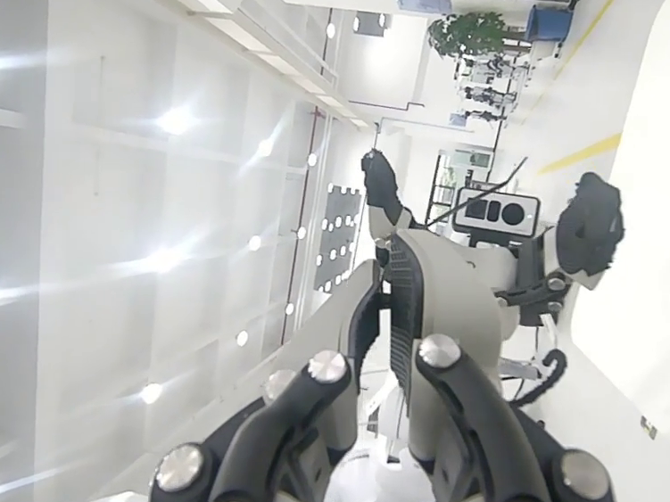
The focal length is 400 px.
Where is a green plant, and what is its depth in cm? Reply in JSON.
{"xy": [473, 33], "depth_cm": 512.1}
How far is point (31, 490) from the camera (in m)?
3.957
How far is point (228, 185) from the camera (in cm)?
589.7
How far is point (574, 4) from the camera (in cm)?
439.5
